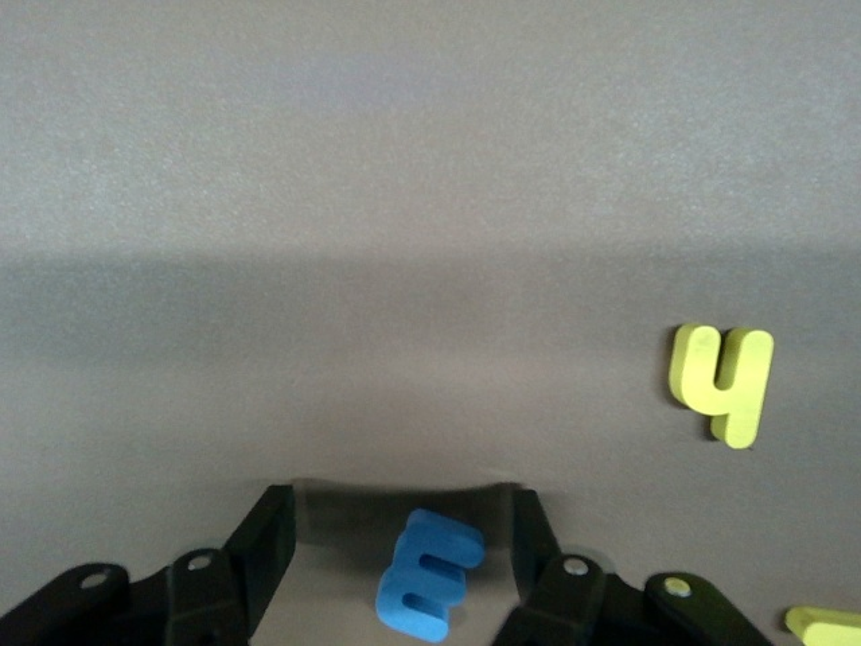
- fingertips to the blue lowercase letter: 19 mm
